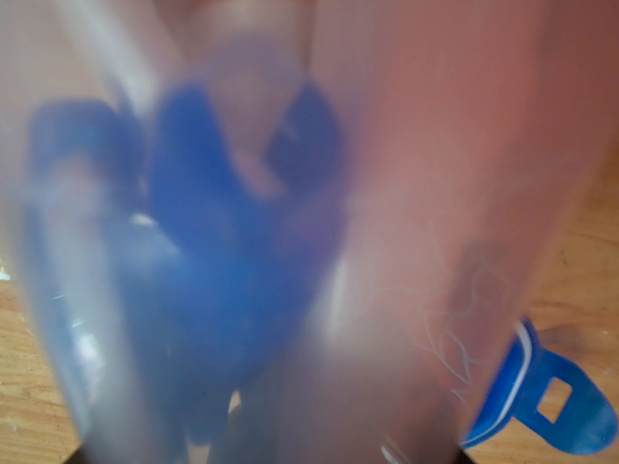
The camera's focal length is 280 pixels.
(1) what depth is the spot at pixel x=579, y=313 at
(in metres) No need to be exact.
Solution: The camera is 0.13 m from the spot at pixel x=579, y=313.
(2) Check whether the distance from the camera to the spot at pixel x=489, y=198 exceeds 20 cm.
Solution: No.
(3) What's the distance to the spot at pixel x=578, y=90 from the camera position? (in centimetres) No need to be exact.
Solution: It's roughly 10 cm from the lens.
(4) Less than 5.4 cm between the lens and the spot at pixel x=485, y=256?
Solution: No.
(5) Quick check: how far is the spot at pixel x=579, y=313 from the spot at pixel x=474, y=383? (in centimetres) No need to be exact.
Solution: They're about 5 cm apart.
